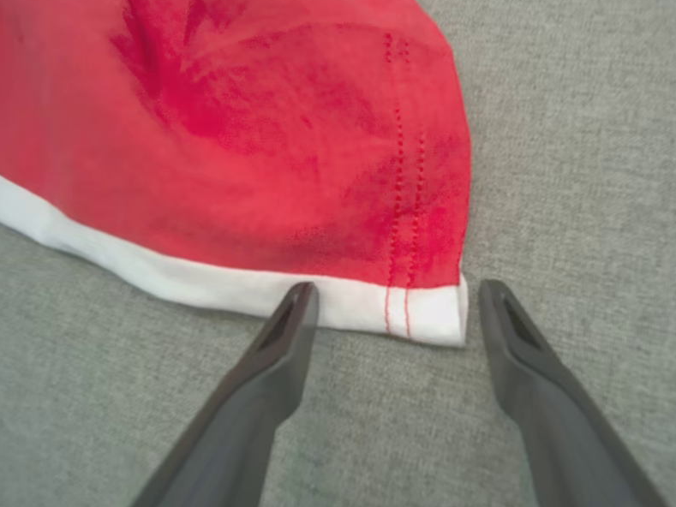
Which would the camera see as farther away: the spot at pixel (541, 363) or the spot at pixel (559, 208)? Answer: spot at pixel (559, 208)
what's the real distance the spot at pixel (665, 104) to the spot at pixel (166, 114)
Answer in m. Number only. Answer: 0.141
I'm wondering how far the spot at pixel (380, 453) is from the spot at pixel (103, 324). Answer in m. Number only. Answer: 0.095
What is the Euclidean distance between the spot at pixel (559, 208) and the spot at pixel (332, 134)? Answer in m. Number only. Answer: 0.061
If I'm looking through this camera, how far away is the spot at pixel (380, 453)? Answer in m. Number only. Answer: 0.097
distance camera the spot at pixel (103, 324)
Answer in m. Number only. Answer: 0.137
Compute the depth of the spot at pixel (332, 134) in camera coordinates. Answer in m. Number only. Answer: 0.108
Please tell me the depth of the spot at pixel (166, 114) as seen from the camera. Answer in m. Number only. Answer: 0.130
